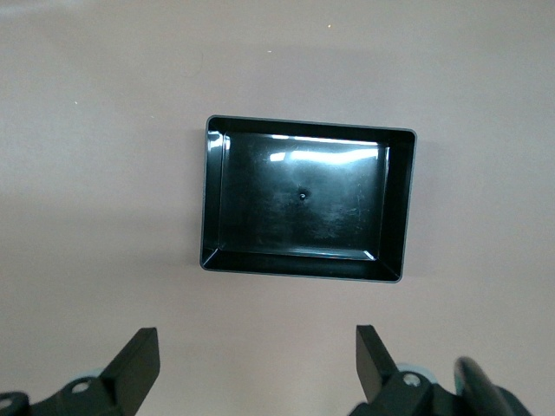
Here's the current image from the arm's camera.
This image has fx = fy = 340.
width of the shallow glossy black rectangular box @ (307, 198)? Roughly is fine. roughly 34 centimeters
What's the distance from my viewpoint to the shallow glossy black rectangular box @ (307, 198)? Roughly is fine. roughly 62 centimeters
